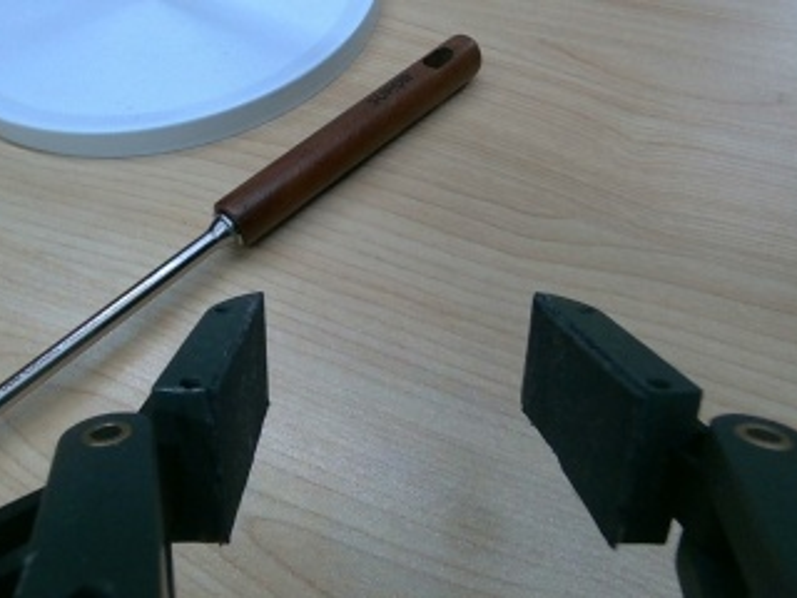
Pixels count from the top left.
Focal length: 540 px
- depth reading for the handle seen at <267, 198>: 18 cm
